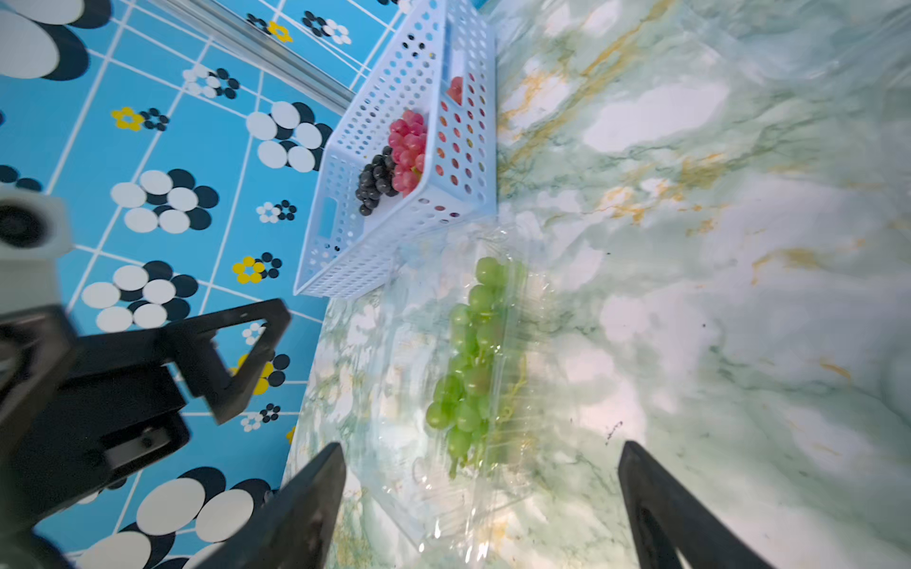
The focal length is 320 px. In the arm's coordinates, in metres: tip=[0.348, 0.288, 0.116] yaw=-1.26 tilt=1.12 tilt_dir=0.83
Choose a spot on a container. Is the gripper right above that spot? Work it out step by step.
Container: at (441, 46)
Spot straight below the gripper: (624, 452)
Gap right in the image ≈ -0.059 m
Gap up in the image ≈ 0.278 m
Image right, in the arm's axes = (cos(yaw), sin(yaw)) = (cos(-1.26), sin(-1.26)) = (0.306, -0.952)
Image up, in the arm's axes = (-sin(yaw), cos(yaw)) = (0.952, 0.306)
Move = gap right × image right + gap up × image up = -0.059 × (0.306, -0.952) + 0.278 × (0.952, 0.306) = (0.247, 0.141) m
Goal = tip + move = (0.348, 0.288) + (0.247, 0.141) = (0.595, 0.429) m
Length of the move = √(0.247² + 0.141²) = 0.284 m
Lined up (within 0.02 m)? 0.284 ≥ 0.02, so no
